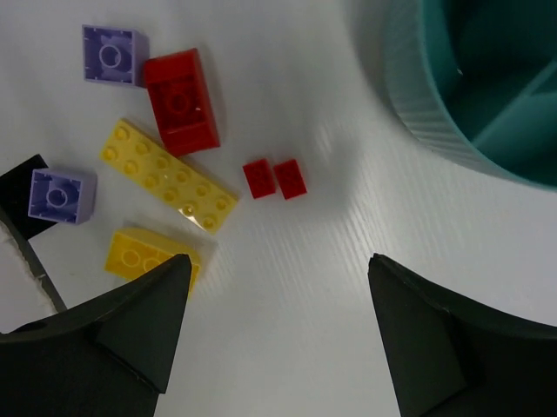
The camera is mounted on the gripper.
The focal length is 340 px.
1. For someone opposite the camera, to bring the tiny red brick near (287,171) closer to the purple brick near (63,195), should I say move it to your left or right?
right
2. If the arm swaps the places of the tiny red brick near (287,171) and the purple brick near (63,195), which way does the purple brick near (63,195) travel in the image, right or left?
right
